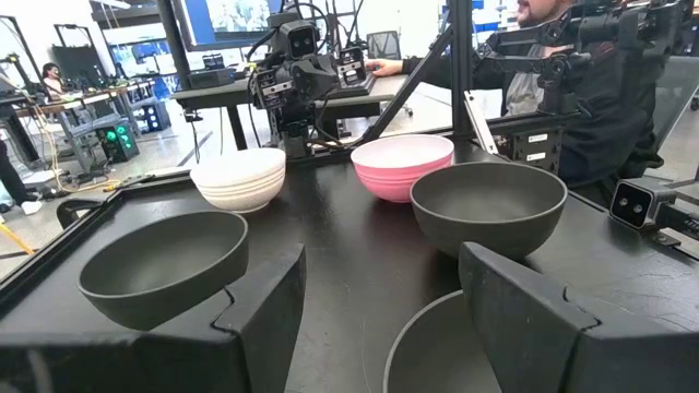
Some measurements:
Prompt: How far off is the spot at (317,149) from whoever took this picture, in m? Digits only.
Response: 0.788

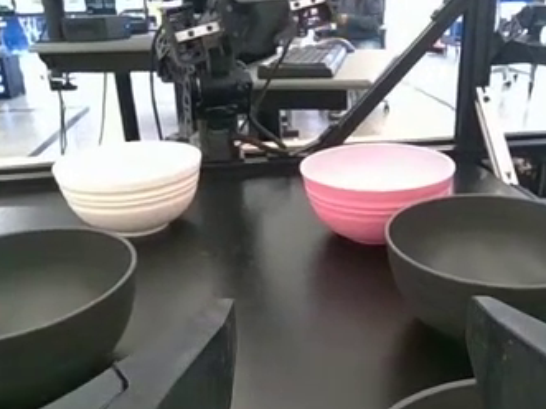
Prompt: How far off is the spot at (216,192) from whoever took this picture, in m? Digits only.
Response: 0.687

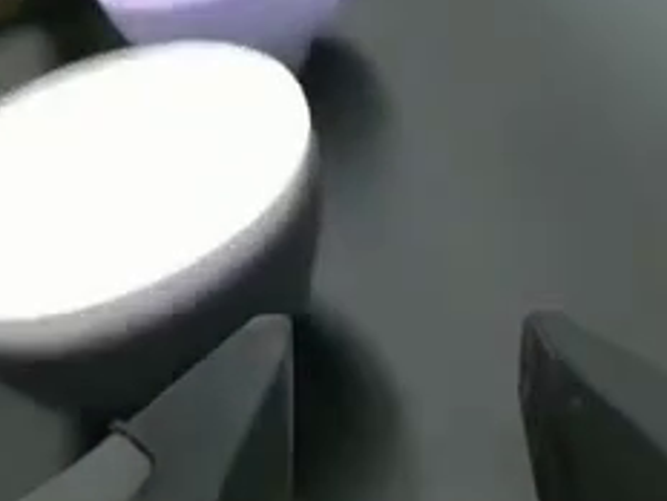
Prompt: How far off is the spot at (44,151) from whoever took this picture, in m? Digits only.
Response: 0.354

